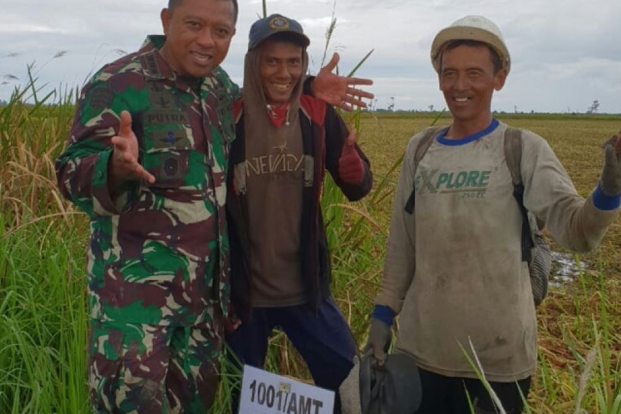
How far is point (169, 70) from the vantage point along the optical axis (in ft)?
6.49

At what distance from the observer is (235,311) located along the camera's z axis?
2192 millimetres

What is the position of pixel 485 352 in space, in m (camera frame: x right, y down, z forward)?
(0.46, 0.38, 1.82)

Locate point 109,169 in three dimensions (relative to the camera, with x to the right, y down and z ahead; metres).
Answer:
(-0.52, -0.10, 1.76)

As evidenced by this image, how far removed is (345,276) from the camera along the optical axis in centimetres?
300

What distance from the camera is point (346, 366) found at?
2.30 meters

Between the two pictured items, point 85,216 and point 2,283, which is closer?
point 2,283

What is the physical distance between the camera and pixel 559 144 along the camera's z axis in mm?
22173

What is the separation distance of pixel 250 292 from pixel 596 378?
1.03m

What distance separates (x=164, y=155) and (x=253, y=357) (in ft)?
2.56

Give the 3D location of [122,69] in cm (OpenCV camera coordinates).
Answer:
(-54, -40, 194)

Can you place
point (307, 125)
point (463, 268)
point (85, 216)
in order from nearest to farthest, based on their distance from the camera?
point (463, 268), point (307, 125), point (85, 216)

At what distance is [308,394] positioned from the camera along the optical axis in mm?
2037

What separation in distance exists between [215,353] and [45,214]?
224 cm

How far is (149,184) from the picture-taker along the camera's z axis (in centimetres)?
186

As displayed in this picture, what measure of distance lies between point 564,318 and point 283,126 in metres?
2.84

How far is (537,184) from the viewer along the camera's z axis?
1712mm

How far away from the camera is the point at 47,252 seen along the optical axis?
10.4 feet

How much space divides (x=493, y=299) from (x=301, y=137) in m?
0.78

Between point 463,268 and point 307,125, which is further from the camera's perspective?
point 307,125

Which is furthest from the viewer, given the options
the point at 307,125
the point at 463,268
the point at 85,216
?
the point at 85,216

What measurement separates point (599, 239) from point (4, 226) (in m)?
3.00

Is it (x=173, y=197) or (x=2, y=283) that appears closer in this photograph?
(x=173, y=197)
